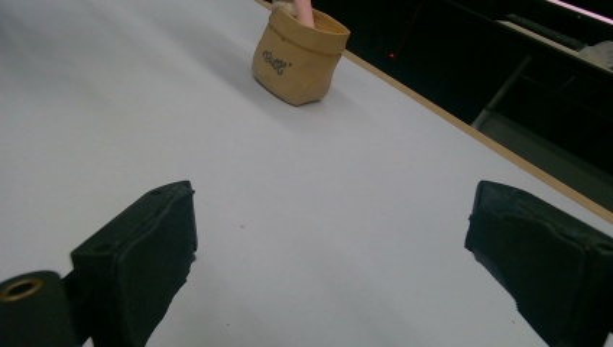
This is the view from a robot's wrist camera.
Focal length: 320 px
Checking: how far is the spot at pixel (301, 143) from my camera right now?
27.2 cm

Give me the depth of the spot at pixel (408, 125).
37.3 cm

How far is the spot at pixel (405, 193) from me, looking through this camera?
26.5 cm

